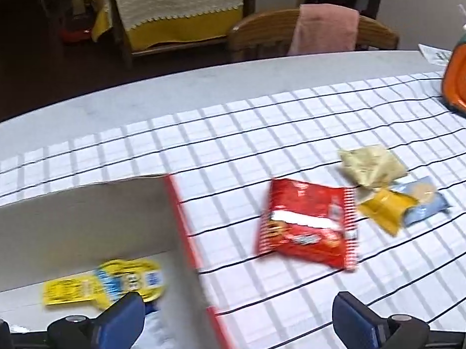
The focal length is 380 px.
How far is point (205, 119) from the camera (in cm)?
52.0
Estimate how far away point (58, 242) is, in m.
0.309
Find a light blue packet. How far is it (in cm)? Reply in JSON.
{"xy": [426, 198], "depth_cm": 42.1}
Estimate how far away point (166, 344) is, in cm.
29.3
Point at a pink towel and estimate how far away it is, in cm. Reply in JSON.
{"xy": [326, 29], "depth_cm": 79.7}
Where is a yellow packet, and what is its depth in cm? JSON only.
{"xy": [386, 206], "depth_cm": 40.6}
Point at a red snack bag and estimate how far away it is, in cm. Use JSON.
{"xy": [306, 223], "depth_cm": 37.0}
